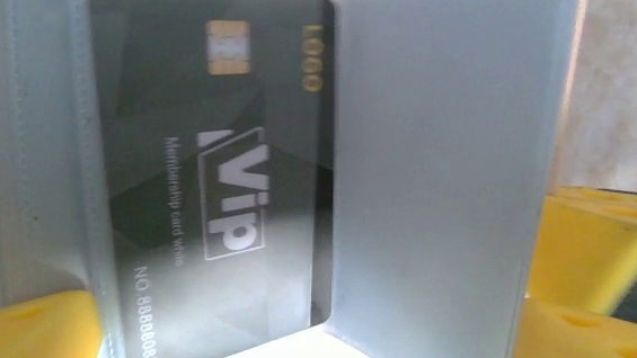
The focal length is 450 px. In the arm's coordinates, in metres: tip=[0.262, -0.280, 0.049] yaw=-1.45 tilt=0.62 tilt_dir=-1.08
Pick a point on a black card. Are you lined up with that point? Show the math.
Black card: pixel (215, 208)
Going straight down, the gripper lands at: (250, 271)
Error right in the picture ≈ -0.009 m
Error up in the picture ≈ 0.018 m
Picture right, in the arm's axes = (cos(yaw), sin(yaw)) = (cos(-1.45), sin(-1.45)) = (0.121, -0.993)
Picture up, in the arm's axes = (-sin(yaw), cos(yaw)) = (0.993, 0.121)
Move = error right × picture right + error up × picture up = -0.009 × (0.121, -0.993) + 0.018 × (0.993, 0.121) = (0.017, 0.011) m
Goal = tip + move = (0.262, -0.280) + (0.017, 0.011) = (0.279, -0.269) m
Length of the move = √(0.017² + 0.011²) = 0.02025 m
Lined up (within 0.02 m)? 0.02025 ≥ 0.02, so no
